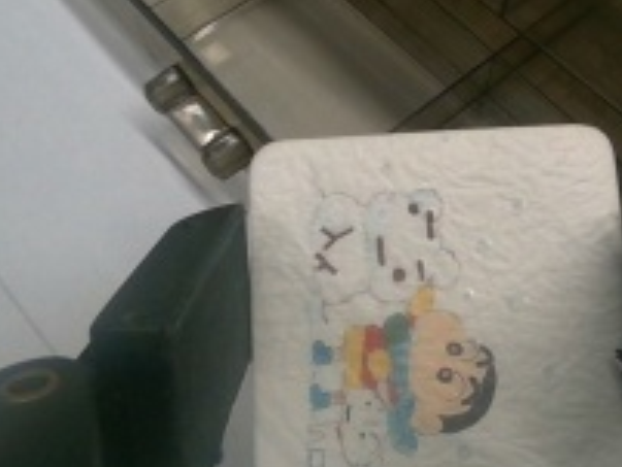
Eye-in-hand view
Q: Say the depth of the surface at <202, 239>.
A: 8.5 cm
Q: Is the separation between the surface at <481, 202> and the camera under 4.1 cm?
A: no
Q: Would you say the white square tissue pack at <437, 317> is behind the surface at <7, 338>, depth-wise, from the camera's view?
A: no
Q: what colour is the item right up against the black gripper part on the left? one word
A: White
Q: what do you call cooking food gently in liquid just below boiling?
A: simmering
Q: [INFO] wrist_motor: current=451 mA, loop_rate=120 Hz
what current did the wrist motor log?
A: 451 mA
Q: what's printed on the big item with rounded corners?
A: cartoon characters
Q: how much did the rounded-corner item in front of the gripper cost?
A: Can't tell the price from a photo.
